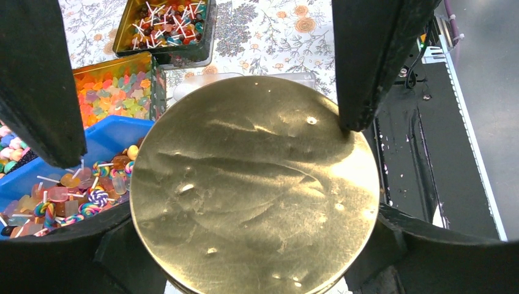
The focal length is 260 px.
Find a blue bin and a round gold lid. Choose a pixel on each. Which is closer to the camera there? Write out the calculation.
Blue bin: at (115, 133), depth ≈ 35.5 cm
Round gold lid: at (254, 196), depth ≈ 8.2 cm
Compare the depths: 8.2 < 35.5
Closer to the camera: round gold lid
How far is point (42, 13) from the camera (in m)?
0.07
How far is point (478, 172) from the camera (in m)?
0.35
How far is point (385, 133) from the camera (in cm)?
39.5
